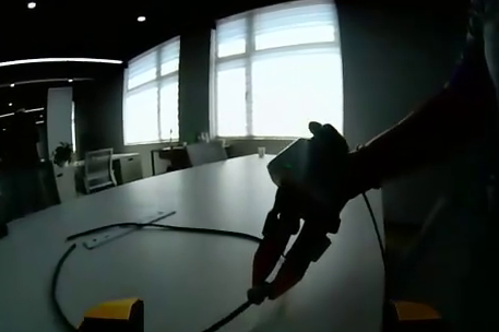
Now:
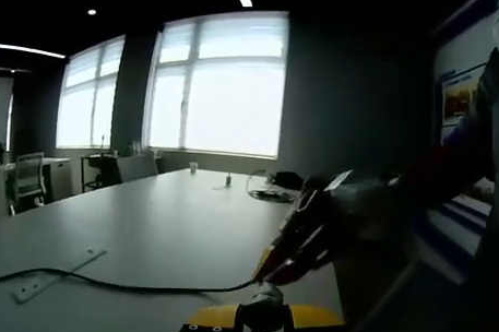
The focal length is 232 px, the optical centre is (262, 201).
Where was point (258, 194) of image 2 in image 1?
hidden
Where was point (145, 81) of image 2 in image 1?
[207, 76]
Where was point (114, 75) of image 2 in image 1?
[175, 74]
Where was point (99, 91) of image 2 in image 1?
[163, 89]
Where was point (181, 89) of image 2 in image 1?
[243, 80]
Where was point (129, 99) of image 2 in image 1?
[193, 94]
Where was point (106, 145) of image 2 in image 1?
[175, 138]
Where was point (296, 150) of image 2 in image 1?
[361, 127]
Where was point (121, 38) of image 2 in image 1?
[176, 39]
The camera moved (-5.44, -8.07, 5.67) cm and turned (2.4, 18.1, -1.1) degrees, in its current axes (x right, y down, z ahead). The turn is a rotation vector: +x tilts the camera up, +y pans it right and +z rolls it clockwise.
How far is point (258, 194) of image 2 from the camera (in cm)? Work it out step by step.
Match in image 1: hidden, so can't triangulate
Estimated depth ≈ 129.6 cm
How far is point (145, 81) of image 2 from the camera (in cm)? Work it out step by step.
Match in image 1: (207, 76)
Lens distortion: too large to triangulate
Estimated depth ≈ 252.2 cm
